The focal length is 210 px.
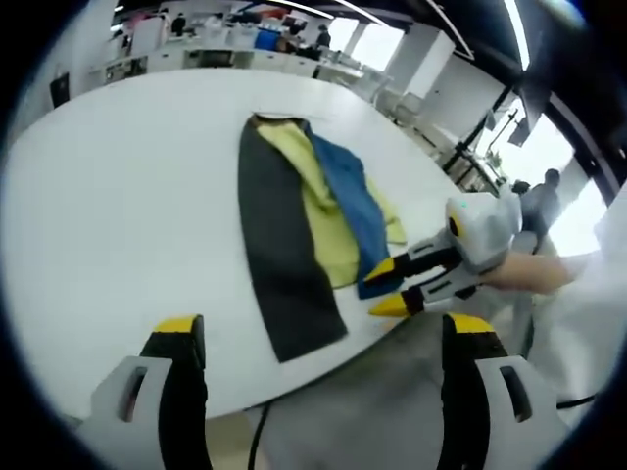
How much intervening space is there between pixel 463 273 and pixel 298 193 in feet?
0.830

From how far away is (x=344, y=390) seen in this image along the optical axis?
0.605ft

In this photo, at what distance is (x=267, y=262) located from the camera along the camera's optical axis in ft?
0.762

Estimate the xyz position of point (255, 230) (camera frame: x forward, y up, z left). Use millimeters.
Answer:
(254, -1, 84)

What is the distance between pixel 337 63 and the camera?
2802 mm

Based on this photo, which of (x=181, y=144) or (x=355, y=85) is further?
(x=355, y=85)

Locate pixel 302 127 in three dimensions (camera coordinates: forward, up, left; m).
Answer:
(0.462, 0.247, 0.047)

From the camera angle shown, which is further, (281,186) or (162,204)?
(281,186)

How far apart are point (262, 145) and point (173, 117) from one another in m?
0.270

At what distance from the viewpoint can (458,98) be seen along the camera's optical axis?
132.53 inches

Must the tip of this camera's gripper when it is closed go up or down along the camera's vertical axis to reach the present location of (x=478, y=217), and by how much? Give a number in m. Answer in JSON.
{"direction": "up", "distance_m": 0.061}

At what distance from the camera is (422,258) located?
228mm

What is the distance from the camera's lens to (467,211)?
0.516 ft

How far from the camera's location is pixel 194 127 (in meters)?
0.355

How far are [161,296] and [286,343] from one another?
147mm

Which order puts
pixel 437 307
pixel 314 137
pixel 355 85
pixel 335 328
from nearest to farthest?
pixel 437 307 → pixel 335 328 → pixel 314 137 → pixel 355 85

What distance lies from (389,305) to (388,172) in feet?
1.313

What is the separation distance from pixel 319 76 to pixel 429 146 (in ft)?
9.797

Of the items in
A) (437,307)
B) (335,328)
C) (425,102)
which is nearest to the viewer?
(437,307)

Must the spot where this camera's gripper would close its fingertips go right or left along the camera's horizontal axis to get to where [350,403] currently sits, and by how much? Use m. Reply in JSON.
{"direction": "right", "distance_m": 0.035}

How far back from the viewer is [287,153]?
349mm

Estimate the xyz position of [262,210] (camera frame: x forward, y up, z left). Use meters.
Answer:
(0.278, 0.027, 0.082)

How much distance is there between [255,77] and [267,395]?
40.67 inches

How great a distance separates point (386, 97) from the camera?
9.676ft

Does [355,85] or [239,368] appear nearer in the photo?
[239,368]

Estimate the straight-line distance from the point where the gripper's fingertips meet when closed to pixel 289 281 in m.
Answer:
0.112

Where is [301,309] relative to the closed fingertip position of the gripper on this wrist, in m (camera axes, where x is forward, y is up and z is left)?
(0.098, -0.040, 0.020)
